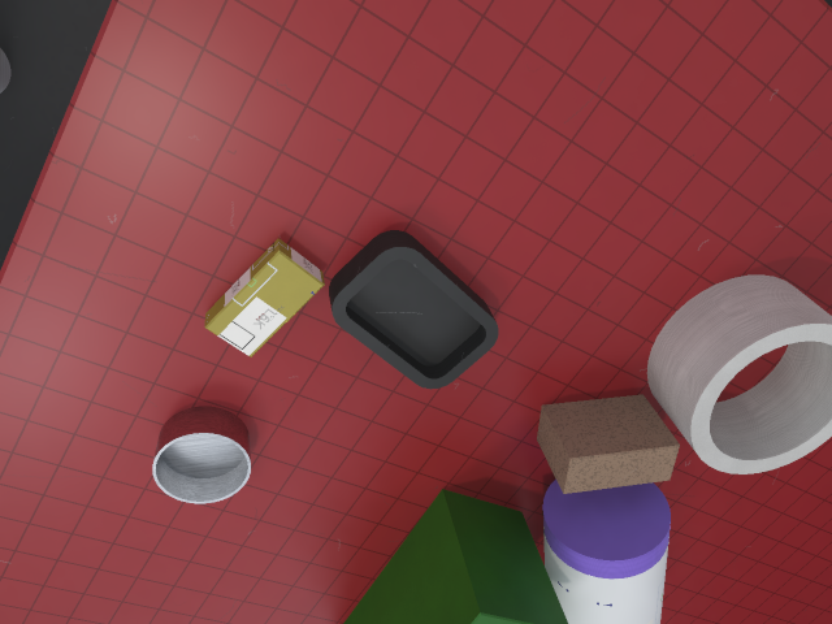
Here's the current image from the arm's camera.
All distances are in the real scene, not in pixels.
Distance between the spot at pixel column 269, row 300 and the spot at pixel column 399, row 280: 6.0 cm
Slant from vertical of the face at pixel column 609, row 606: 71°
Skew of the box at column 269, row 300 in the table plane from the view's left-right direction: 44°
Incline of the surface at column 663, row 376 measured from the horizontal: 90°
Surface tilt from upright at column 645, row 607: 72°
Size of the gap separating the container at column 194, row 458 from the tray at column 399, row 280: 7.8 cm
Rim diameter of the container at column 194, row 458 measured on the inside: 4.3 cm
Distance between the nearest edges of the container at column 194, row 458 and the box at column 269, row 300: 4.1 cm
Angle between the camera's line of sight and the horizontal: 56°
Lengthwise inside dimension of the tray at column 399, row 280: 6.6 cm
